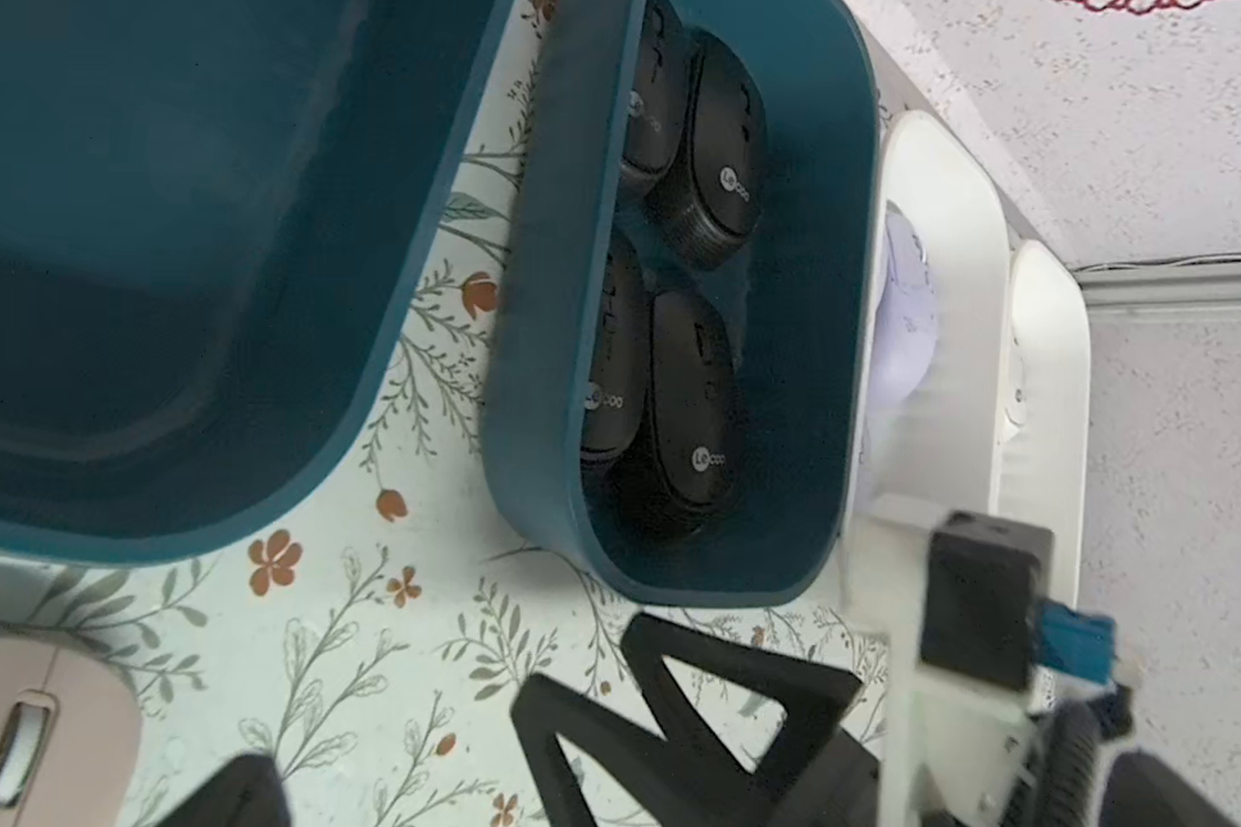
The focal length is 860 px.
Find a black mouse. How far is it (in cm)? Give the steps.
Location: (676, 480)
Endpoints: (662, 538), (713, 309)
Size in the image = √((713 - 662)² + (538 - 309)²) = 235 px
True size ≈ 9.3 cm
Depth = focal length · true size / size in the image = 860 · 9.3 / 235 = 34.0 cm
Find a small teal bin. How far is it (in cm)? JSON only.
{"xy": [786, 292], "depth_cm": 40.8}
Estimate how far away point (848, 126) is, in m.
0.407
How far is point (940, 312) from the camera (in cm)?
52.0
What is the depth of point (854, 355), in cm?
38.5
